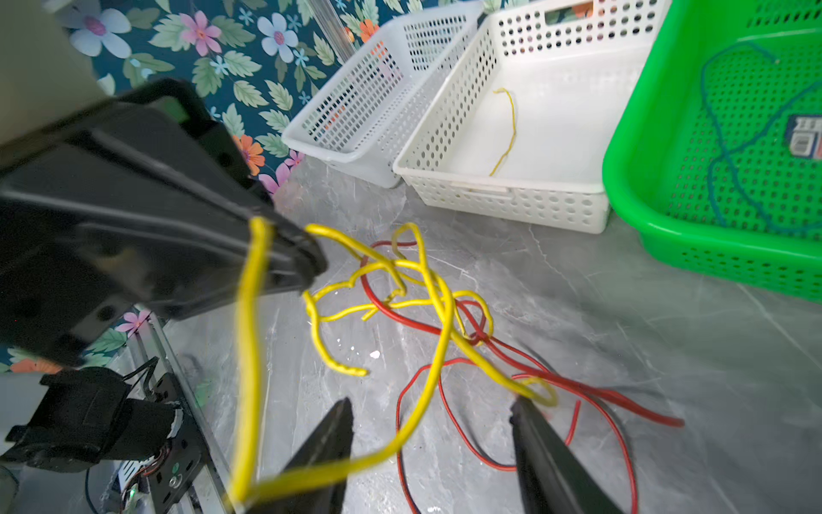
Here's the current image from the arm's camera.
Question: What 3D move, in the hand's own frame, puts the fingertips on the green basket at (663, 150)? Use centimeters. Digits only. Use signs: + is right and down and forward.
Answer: +22.7, -4.4, +22.6

